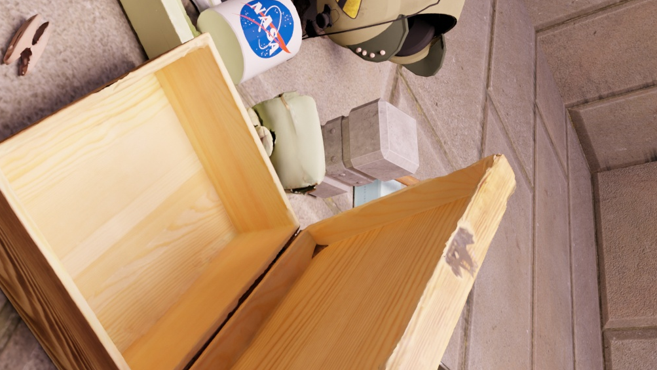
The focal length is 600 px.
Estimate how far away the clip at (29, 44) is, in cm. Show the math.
Endpoints: (49, 21), (18, 74)
Physical size ≈ 5.3 cm
Apparent size = √((49 − 18)² + (74 − 21)²) = 61 px
Depth = focal length × physical size ÷ apparent size = 600 × 5.3 ÷ 61 = 52.1 cm
